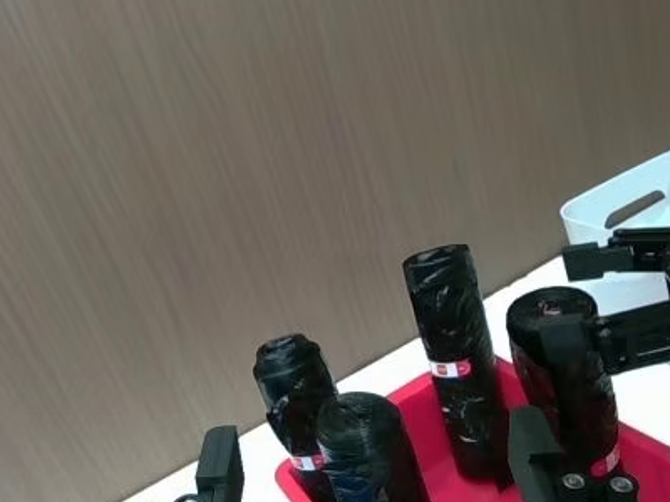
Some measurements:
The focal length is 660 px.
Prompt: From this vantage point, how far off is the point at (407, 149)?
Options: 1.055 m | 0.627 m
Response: 0.627 m

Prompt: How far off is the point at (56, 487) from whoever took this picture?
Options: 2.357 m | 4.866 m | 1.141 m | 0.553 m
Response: 0.553 m

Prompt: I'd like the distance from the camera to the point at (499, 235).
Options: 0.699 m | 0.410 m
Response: 0.699 m

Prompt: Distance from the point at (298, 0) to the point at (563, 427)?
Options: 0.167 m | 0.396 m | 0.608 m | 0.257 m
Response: 0.396 m

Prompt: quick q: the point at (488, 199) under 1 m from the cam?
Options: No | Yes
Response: Yes

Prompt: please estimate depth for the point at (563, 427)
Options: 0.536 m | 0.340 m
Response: 0.340 m

